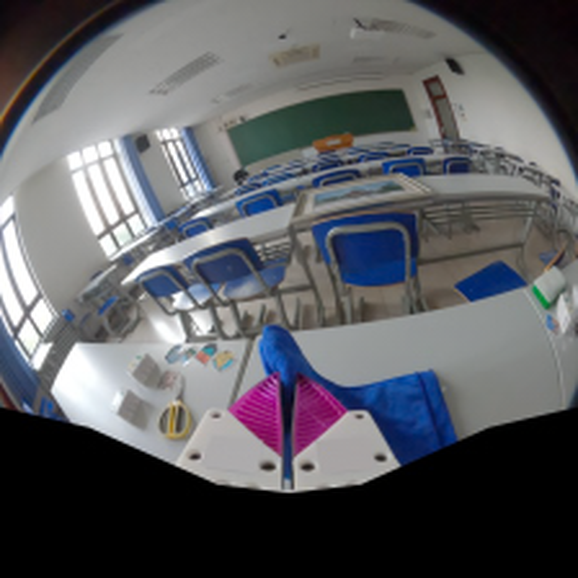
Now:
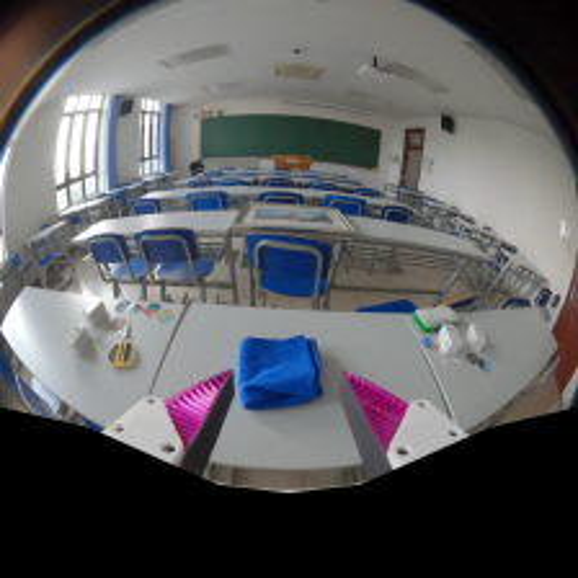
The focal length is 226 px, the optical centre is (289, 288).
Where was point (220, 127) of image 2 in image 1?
[249, 132]
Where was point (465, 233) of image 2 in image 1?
[519, 173]
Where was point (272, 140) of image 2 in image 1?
[305, 129]
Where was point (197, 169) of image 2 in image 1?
[242, 177]
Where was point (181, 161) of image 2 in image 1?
[224, 174]
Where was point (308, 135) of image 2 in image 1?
[337, 113]
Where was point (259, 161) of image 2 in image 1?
[301, 152]
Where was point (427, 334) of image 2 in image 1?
[548, 311]
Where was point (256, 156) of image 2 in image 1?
[296, 148]
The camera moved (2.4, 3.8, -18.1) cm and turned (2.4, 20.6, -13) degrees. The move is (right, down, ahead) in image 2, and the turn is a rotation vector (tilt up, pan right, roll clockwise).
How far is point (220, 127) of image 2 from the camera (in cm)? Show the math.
Match in image 1: (249, 132)
Lens distortion: too large to triangulate
Estimated depth ≈ 514.7 cm
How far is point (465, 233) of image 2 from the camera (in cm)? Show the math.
Match in image 1: (519, 173)
Lens distortion: too large to triangulate
Estimated depth ≈ 255.2 cm
